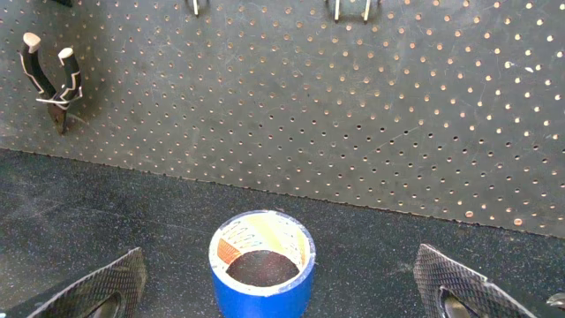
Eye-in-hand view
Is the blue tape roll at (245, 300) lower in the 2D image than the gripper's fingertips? Yes
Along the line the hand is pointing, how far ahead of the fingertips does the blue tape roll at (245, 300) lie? ~6.2 centimeters
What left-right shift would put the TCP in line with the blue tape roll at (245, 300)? Left by 2.7 centimeters
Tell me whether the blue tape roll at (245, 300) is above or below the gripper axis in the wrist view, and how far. Down by 11.3 centimeters
